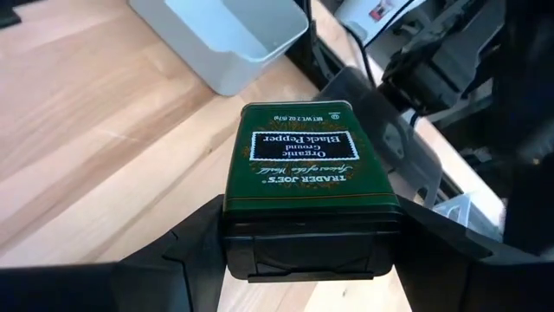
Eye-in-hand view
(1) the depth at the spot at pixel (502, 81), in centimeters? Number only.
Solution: 10.6
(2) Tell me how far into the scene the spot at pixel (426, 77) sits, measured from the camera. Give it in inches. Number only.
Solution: 13.4
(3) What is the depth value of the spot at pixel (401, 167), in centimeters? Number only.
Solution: 35.3
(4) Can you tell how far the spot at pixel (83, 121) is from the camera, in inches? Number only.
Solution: 10.3
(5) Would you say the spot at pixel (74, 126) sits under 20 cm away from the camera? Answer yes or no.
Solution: No.
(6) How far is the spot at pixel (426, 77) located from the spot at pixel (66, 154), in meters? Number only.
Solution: 0.391
